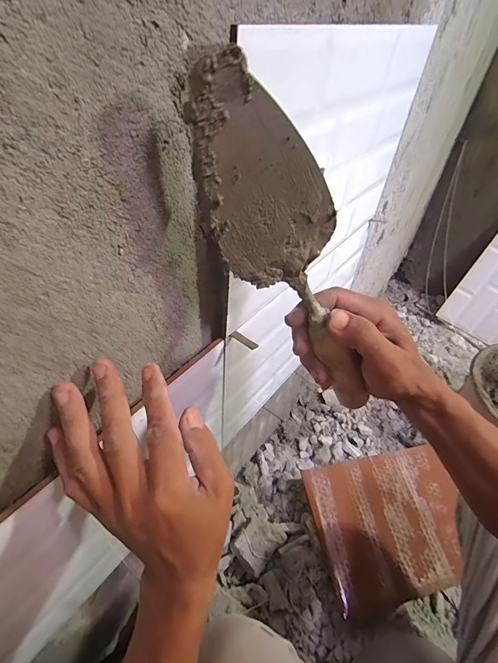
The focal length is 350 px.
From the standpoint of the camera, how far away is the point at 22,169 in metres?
0.163

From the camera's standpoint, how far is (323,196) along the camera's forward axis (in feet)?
0.816

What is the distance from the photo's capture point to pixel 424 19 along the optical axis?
0.446 metres

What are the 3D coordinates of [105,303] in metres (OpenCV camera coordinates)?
(-0.100, -0.019, 0.241)

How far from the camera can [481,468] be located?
326 mm

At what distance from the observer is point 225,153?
20.3 centimetres

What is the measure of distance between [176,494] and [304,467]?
64.1 cm

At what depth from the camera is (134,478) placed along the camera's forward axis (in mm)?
231

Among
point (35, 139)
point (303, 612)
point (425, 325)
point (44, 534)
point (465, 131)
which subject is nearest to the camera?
point (35, 139)

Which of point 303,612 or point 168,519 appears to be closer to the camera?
point 168,519

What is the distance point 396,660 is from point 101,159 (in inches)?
32.10

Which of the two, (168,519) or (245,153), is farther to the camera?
(168,519)

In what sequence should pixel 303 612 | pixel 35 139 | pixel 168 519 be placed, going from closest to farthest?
pixel 35 139 < pixel 168 519 < pixel 303 612

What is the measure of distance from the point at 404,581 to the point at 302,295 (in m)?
0.640

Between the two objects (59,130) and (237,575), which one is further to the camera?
(237,575)

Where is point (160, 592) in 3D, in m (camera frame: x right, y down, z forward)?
(-0.063, 0.187, 0.247)

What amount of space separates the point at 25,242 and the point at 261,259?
0.516 ft

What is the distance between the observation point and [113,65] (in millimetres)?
173

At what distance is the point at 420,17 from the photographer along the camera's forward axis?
433 millimetres

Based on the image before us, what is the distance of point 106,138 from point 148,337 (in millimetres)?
155

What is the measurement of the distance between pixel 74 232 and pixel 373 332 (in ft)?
0.727

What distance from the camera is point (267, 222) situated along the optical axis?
0.250 meters

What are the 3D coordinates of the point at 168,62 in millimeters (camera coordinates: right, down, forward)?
(-46, -153, 196)
